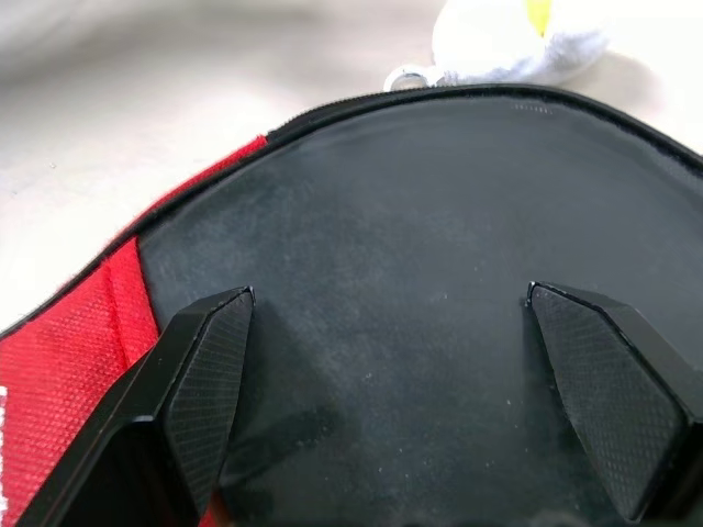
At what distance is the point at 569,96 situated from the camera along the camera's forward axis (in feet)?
0.482

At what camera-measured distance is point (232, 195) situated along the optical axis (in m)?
0.123

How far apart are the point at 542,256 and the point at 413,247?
36 mm

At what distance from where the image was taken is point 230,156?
13.1 cm

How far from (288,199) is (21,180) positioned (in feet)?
0.381

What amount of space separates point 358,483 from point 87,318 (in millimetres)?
68

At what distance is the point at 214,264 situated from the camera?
111mm

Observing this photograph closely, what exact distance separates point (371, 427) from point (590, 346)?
0.148 feet

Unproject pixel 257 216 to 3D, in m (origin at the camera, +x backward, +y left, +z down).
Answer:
(-0.119, 0.024, -0.013)

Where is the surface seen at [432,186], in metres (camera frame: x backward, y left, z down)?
(-0.129, -0.025, -0.023)

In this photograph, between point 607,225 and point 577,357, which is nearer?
point 577,357

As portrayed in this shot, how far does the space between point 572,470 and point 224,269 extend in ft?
0.292

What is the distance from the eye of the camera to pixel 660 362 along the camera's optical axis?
0.064 m

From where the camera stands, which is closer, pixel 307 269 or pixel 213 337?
pixel 213 337

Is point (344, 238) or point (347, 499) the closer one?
point (347, 499)

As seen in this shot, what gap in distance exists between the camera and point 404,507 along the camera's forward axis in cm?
8.2

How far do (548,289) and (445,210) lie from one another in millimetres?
39

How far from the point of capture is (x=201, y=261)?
0.365 ft

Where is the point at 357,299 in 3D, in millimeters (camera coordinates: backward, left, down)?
(-108, -3, 9)

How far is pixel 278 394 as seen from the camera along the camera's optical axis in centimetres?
9.4

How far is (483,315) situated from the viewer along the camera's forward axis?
0.344 ft
